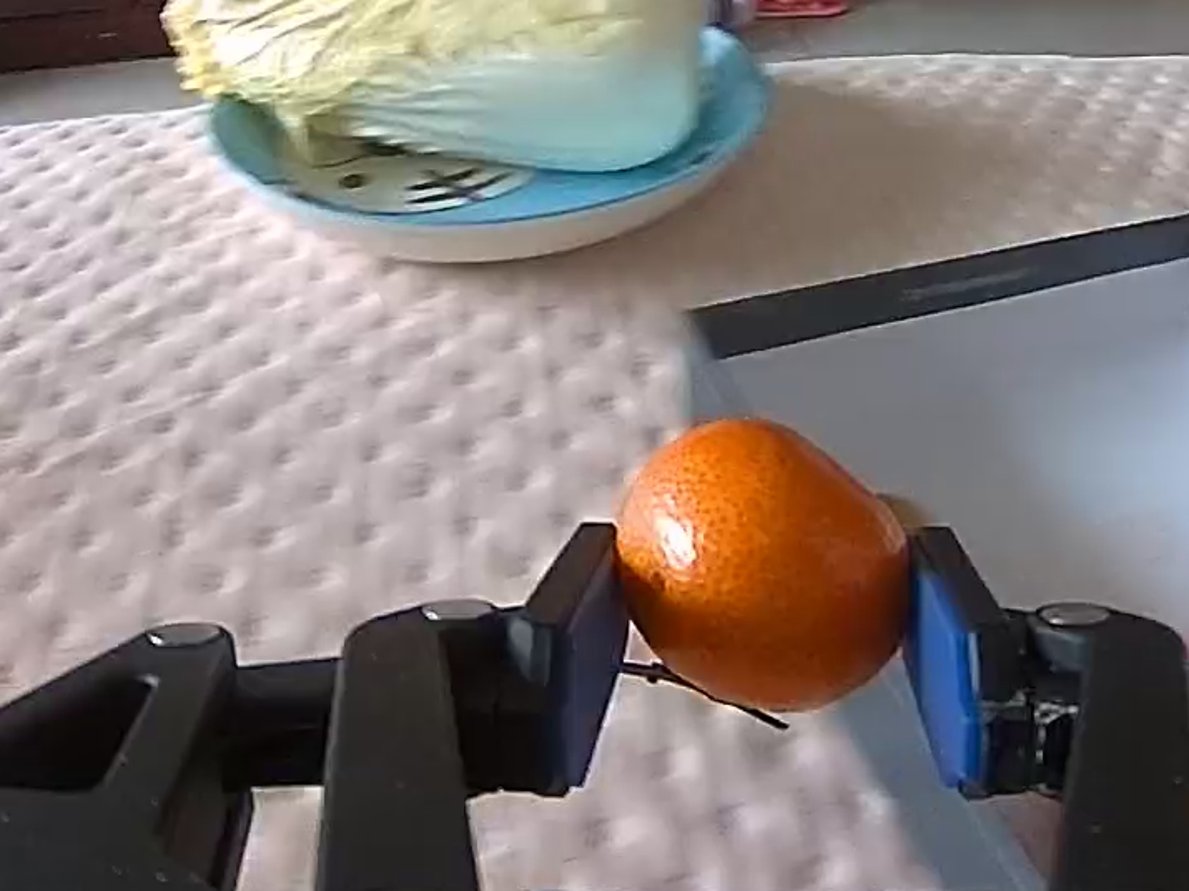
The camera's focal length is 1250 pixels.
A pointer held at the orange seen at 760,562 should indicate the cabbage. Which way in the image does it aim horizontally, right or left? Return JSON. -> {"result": "left"}
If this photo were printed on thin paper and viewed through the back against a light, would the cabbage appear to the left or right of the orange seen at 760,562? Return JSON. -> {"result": "right"}
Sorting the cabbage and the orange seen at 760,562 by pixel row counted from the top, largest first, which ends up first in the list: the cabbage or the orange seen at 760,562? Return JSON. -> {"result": "the orange"}
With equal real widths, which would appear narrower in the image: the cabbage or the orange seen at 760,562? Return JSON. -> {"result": "the cabbage"}
